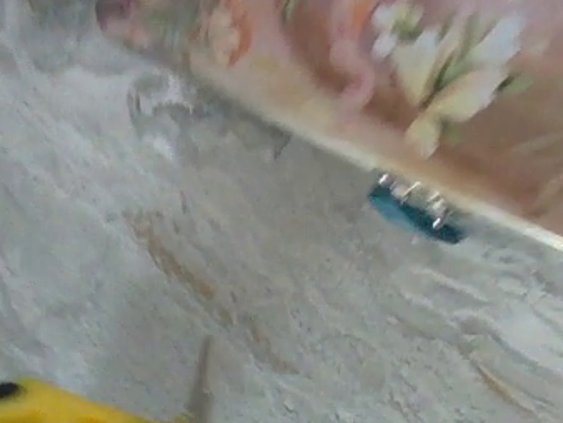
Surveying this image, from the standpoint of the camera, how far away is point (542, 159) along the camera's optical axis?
12.7 centimetres

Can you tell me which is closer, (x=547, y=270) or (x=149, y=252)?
(x=547, y=270)

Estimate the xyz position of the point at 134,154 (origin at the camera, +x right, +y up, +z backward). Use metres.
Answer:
(-0.071, 0.027, -0.328)

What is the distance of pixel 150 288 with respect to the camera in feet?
1.032

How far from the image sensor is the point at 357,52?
156mm

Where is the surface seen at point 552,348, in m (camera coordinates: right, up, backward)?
(0.087, -0.044, -0.200)

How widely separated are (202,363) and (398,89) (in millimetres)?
183

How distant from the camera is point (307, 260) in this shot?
0.261 metres

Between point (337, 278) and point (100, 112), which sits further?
point (100, 112)

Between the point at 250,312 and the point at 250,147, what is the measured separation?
2.76 inches

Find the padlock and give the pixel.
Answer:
(417, 209)

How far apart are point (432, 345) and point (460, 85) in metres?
0.115

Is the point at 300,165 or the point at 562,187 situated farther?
the point at 300,165

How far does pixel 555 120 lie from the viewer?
0.126m

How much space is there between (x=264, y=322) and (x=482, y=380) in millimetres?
96

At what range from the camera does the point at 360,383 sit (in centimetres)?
24.1

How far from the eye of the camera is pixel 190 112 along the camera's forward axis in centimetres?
30.6

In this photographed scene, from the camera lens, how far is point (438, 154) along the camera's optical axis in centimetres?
14.0
